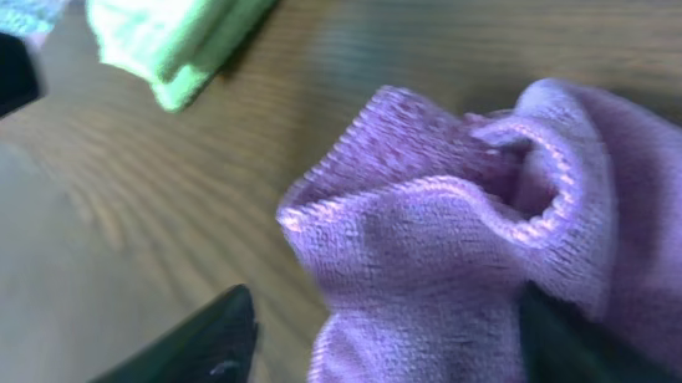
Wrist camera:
How do I reposition the tool tip sideways and up or down so it's aimed at the cloth at pixel (x=652, y=263)? Give it in inches.
2.8 right, 0.2 up
What advance is still needed to bring the fingertips level with the cloth at pixel (x=652, y=263)? Give it in inches. Number only.
0.5
